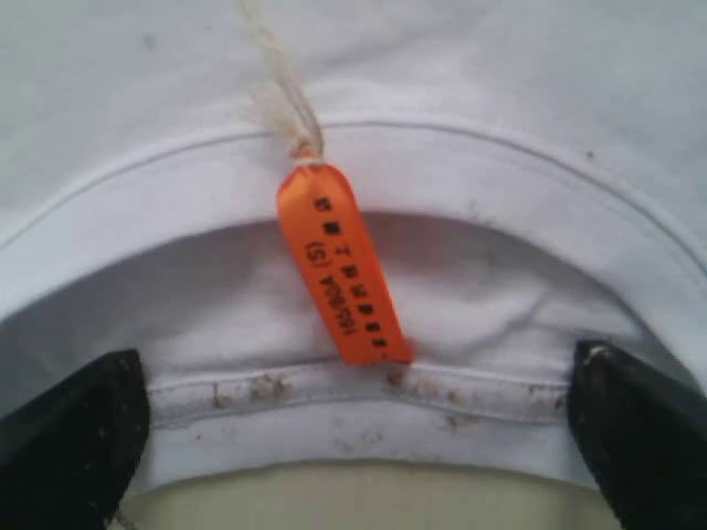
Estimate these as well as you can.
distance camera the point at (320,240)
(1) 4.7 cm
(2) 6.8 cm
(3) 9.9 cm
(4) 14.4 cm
3
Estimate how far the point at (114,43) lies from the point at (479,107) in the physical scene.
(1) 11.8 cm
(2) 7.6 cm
2
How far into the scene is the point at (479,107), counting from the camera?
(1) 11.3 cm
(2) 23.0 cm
1
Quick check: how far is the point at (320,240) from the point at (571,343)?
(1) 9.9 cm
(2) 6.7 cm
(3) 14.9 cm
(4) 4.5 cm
2
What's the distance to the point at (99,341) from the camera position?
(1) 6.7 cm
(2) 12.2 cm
2
